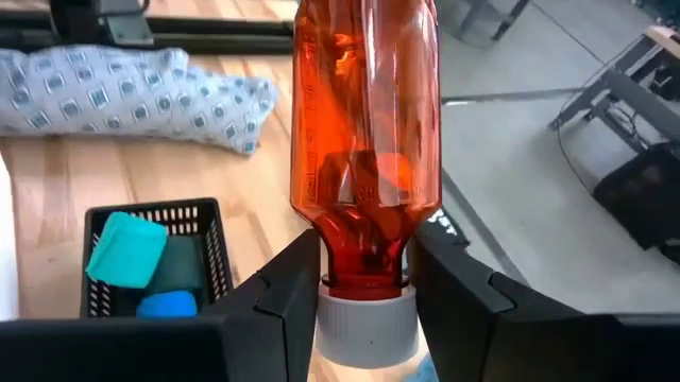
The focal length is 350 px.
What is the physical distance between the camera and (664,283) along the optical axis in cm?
211.2

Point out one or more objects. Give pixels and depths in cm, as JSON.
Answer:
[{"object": "blue tub", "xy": [166, 304], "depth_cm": 28.7}, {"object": "green tub", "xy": [125, 247], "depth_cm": 27.1}, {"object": "white cap", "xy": [364, 325], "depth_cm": 8.9}]

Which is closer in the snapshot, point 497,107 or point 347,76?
point 347,76

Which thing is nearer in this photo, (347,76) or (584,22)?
(347,76)

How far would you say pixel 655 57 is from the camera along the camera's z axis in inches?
89.87

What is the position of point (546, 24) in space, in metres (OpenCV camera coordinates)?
(2.601, -2.066, 4.301)

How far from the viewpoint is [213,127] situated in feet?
1.371

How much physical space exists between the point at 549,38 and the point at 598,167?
2202mm

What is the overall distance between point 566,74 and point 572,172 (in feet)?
5.434

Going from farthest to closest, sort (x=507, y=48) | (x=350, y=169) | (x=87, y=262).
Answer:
(x=507, y=48), (x=87, y=262), (x=350, y=169)

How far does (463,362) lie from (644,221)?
2.889m

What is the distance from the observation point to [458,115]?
2433 mm

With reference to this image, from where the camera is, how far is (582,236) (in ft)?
6.932

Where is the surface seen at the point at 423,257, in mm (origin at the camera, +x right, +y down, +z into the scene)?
(21, 17, 88)

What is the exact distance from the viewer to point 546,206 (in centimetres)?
216.0

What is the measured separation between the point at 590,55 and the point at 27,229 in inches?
209.08

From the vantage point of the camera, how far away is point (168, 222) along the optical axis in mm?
345

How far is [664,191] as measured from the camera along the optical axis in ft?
6.899
